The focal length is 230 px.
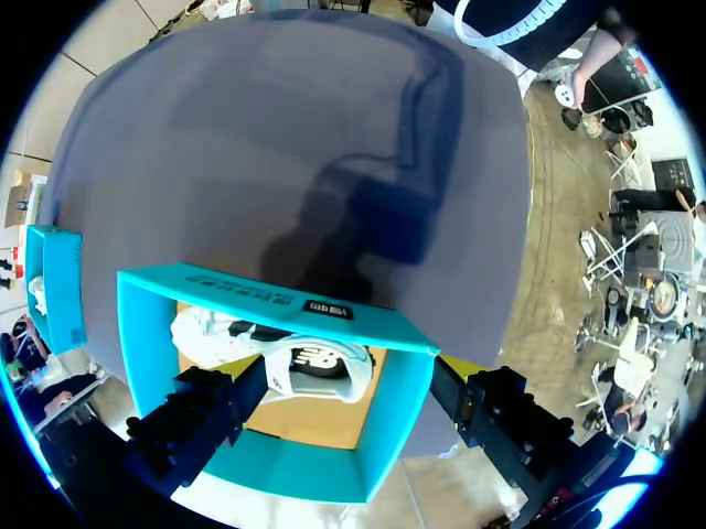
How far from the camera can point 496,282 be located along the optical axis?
1.166 ft

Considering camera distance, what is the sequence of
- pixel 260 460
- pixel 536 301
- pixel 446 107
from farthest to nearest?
pixel 536 301, pixel 446 107, pixel 260 460

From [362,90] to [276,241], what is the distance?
0.959ft

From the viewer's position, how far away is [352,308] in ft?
0.979

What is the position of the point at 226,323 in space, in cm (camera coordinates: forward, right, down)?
(25.9, -15.6, 6.7)

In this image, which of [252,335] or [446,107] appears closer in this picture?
[252,335]

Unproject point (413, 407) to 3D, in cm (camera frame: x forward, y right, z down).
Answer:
(21.2, 6.6, 14.7)

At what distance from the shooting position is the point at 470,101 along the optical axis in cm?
32.5

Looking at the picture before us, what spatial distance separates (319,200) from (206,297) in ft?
0.661

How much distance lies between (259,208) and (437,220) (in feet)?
0.878

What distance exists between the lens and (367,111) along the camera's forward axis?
0.314m

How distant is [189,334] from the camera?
0.241m

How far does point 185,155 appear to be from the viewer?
29.4cm

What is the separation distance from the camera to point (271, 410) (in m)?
0.334

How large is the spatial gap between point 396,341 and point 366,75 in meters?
0.424

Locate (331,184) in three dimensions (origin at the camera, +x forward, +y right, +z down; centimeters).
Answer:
(32.1, -2.8, -12.3)

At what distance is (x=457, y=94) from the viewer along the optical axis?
0.322 m

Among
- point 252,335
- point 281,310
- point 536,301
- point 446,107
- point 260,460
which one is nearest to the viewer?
point 281,310

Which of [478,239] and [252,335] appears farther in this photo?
[478,239]

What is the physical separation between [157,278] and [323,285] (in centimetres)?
22.5

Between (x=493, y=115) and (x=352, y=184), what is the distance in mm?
348

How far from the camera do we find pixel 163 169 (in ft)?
0.956
